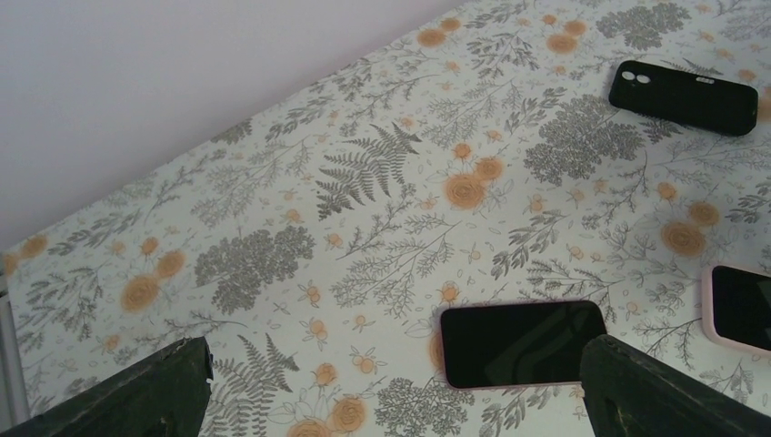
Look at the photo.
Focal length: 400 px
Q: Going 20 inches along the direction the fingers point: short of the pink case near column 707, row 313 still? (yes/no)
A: No.
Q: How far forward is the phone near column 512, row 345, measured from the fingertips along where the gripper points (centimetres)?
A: 19.7 centimetres from the fingertips.
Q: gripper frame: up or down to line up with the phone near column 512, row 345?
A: In the gripper frame, the vertical direction toward the phone near column 512, row 345 is down.
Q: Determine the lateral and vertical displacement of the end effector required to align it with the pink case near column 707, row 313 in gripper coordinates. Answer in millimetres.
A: It's 284 millimetres to the right and 155 millimetres down in the gripper's frame.
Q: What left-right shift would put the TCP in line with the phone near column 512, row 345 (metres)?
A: Around 0.106 metres to the right.
